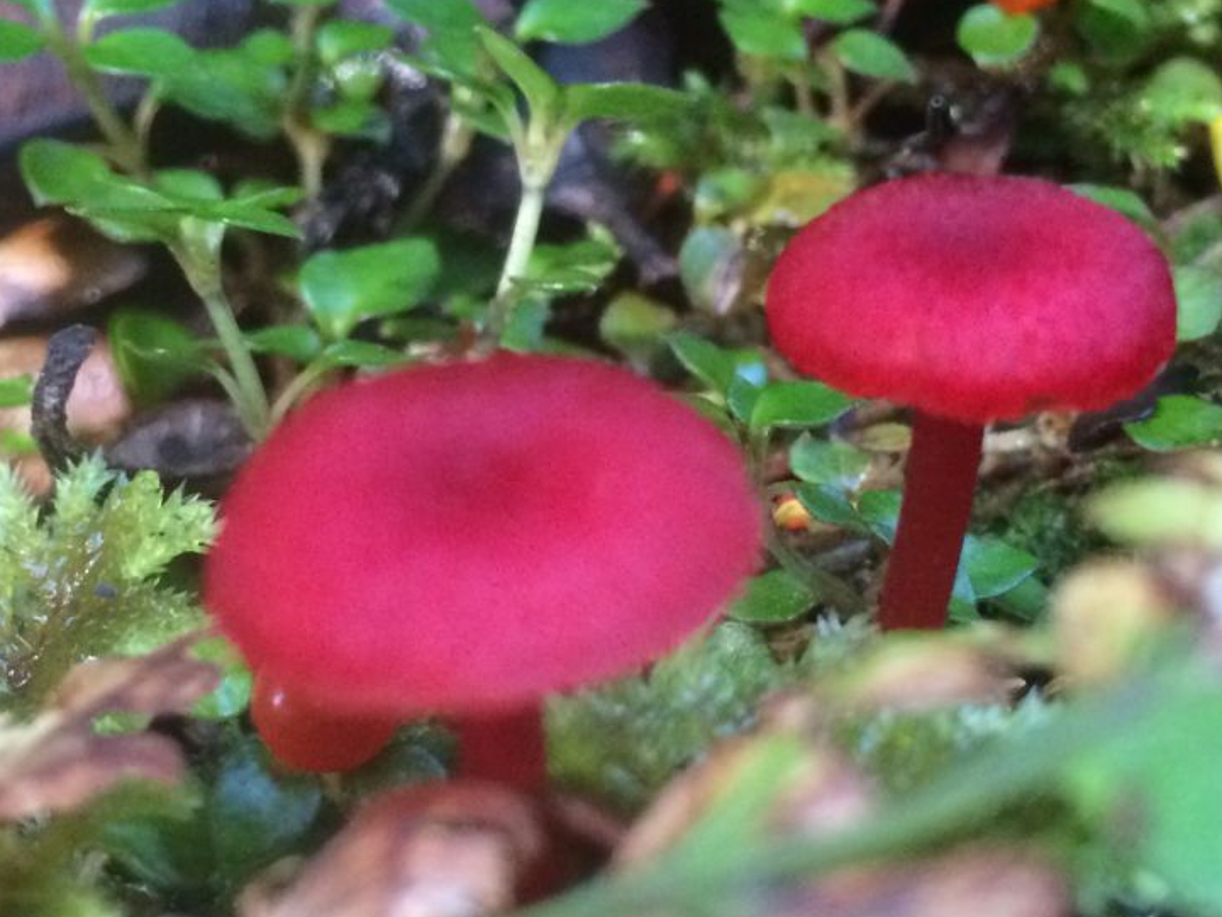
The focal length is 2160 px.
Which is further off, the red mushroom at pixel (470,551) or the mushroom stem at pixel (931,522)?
The mushroom stem.
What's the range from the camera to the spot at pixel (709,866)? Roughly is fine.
Approximately 0.06 metres.
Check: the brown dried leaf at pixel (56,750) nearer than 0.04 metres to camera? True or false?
False.
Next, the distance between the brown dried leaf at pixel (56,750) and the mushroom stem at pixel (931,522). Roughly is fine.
Approximately 0.04 metres.
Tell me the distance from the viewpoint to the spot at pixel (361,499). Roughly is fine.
Approximately 0.07 metres.
